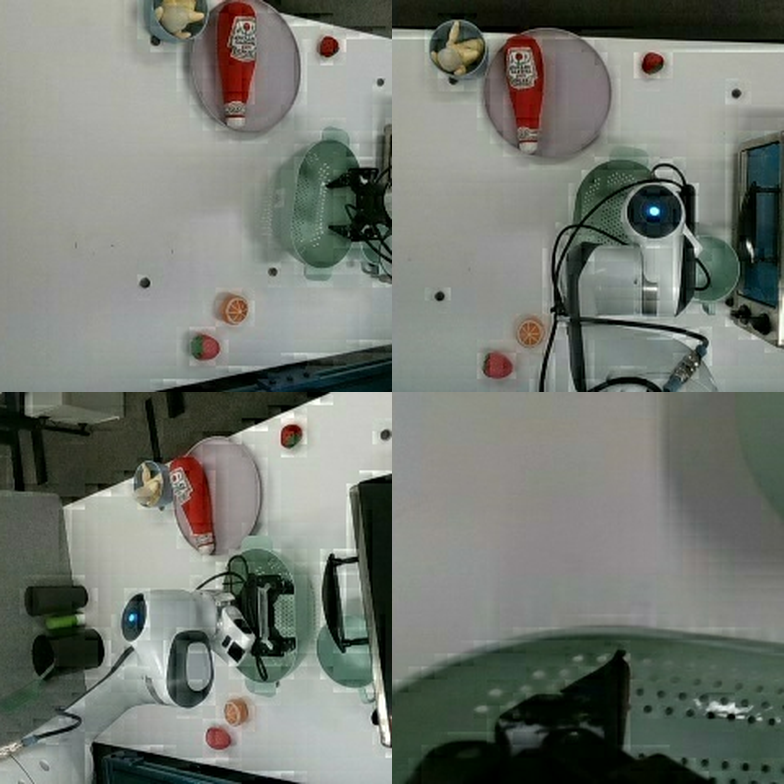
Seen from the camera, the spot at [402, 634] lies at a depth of 8.3 inches.
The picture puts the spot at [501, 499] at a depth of 8.2 inches.
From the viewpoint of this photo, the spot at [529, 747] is 4.2 inches away.
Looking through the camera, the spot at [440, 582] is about 8.3 inches away.
